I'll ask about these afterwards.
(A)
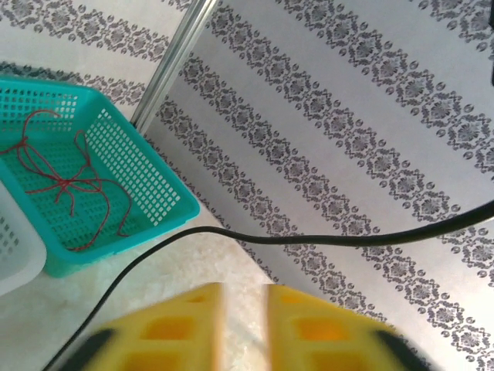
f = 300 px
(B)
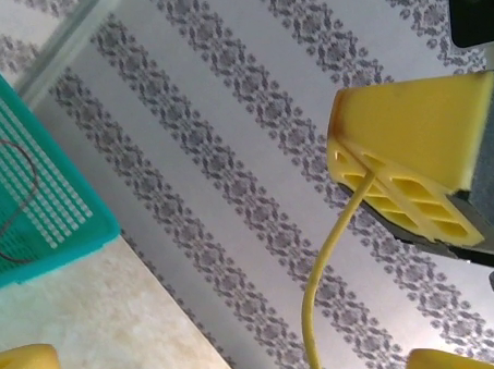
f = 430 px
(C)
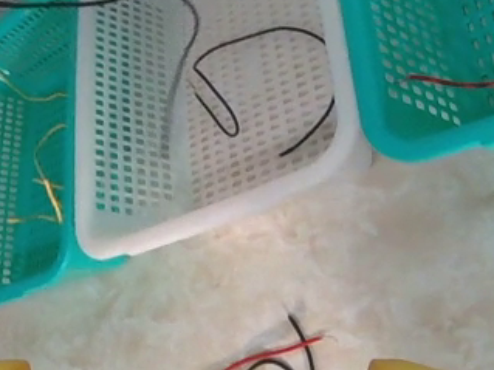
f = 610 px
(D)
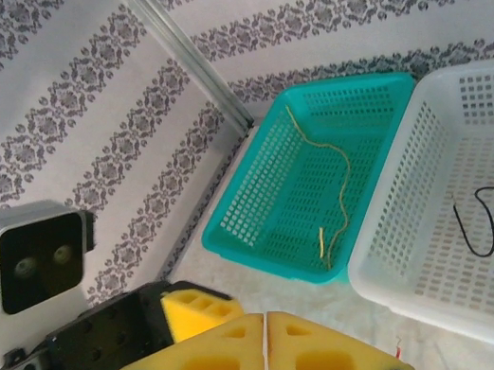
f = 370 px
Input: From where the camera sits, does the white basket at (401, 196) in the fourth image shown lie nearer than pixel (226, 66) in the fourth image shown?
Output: Yes
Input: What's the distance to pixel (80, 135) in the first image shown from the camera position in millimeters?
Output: ~621mm
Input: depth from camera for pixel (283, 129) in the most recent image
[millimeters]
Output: ~710mm
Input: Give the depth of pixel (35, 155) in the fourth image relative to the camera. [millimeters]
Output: ~637mm
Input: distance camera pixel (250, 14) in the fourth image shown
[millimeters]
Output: ~665mm
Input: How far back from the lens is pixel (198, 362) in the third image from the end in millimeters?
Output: ~676mm
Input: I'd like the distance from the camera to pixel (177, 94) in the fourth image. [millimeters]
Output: ~827mm
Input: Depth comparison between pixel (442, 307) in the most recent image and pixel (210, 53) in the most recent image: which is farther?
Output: Pixel (210, 53) in the most recent image
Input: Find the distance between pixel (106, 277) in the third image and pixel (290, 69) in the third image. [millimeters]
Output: ~285mm
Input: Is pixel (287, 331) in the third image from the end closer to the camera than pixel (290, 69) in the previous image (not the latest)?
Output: No
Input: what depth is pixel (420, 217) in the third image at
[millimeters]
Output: ~439mm
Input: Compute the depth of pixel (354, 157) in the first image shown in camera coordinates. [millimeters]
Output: ~623mm
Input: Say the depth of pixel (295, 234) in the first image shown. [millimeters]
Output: ~716mm
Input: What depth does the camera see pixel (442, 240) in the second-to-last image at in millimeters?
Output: ~425mm
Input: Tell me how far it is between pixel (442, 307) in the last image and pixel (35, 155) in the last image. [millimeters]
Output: ~639mm
